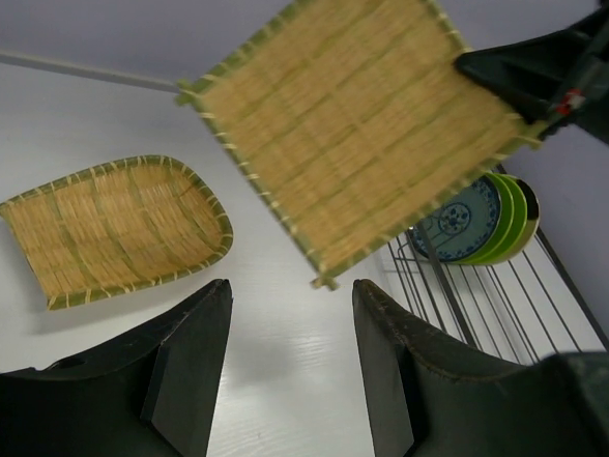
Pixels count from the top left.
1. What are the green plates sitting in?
The green plates are sitting in a wire rack.
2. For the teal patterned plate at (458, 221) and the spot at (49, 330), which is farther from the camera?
the teal patterned plate at (458, 221)
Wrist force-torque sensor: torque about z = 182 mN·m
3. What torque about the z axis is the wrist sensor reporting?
The wrist sensor is reporting a torque of 182 mN·m about the z axis.
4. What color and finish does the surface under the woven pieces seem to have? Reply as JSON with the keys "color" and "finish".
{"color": "white", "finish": "smooth"}
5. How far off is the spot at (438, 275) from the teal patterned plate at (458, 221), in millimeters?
~86 millimetres
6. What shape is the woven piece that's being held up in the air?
Square or nearly square
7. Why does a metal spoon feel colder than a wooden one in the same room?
Metal conducts heat away from your hand faster than wood does, so it feels colder even at the same temperature.
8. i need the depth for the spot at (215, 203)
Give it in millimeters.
~483 millimetres
